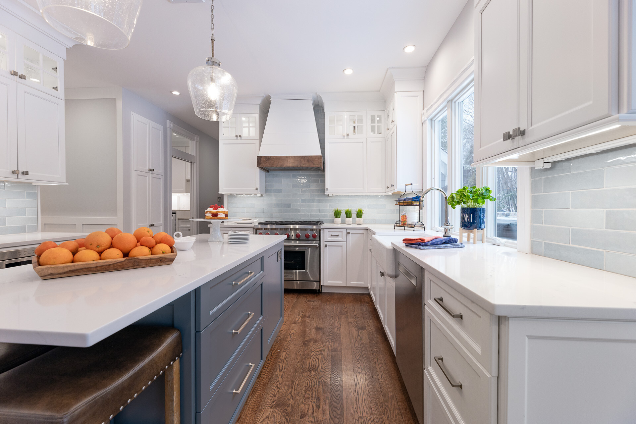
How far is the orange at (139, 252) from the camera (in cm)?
116.1
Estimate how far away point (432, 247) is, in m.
1.688
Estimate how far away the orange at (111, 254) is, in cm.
109.1
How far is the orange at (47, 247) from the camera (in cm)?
102.8
